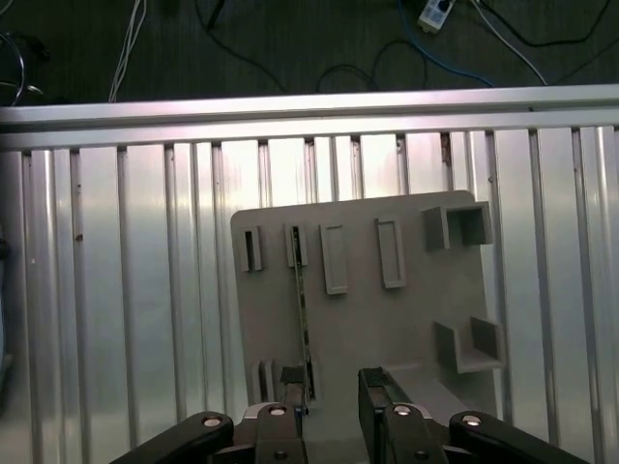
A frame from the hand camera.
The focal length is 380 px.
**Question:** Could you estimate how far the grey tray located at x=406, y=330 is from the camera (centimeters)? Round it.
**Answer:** approximately 32cm

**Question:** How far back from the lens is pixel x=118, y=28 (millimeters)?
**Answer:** approximately 1188mm

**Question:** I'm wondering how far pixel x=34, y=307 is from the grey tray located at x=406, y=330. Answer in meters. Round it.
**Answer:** approximately 0.31m

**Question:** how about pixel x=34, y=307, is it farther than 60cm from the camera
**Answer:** no

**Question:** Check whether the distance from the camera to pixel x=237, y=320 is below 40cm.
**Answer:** yes

